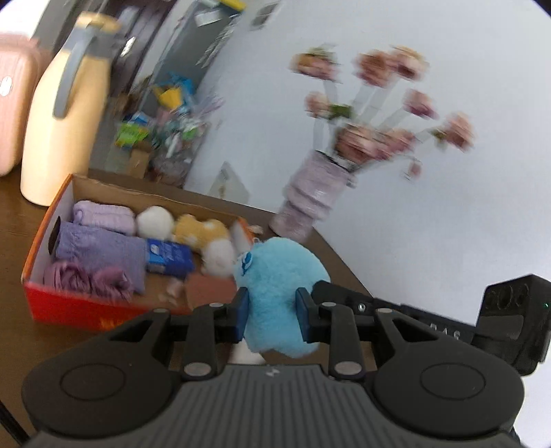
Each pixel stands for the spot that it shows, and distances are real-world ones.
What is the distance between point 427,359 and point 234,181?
142.1 centimetres

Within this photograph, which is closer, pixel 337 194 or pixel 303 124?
pixel 337 194

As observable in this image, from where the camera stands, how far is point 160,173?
195.6 cm

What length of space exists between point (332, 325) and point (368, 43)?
3.770ft

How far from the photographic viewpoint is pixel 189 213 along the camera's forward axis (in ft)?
1.441

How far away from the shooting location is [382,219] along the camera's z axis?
70.5 cm

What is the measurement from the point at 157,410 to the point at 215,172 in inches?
67.42

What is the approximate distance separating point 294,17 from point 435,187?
59.67 inches

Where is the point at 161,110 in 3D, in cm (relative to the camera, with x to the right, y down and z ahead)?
(-114.8, -123.4, 224.6)

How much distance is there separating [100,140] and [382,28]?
104.76 inches

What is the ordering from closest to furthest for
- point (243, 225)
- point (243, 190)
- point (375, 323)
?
point (375, 323), point (243, 225), point (243, 190)

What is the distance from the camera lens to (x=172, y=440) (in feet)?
0.111

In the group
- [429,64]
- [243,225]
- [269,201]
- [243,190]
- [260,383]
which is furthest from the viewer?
[243,190]

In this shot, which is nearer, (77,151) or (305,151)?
(77,151)

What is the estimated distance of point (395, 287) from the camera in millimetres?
641

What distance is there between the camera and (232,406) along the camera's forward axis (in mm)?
46

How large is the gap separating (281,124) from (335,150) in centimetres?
72.3

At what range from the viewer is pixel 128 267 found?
299mm

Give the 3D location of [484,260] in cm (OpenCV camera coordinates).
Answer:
(50.1, 6.9, 45.9)

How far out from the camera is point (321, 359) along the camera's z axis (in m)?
0.381

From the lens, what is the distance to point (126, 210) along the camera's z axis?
0.360 meters

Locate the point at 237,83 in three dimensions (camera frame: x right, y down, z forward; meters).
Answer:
(-0.279, -1.112, 1.707)

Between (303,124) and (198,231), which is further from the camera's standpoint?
(303,124)
